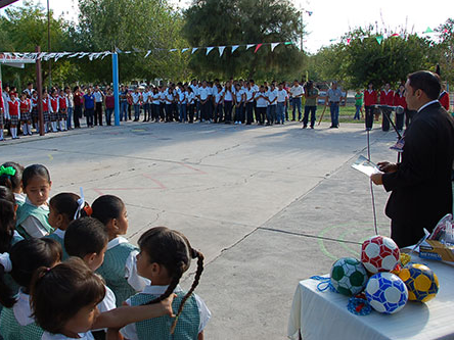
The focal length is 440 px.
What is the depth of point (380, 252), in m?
2.314
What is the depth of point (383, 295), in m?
2.119
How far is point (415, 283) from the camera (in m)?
2.217
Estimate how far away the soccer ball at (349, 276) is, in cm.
229.5
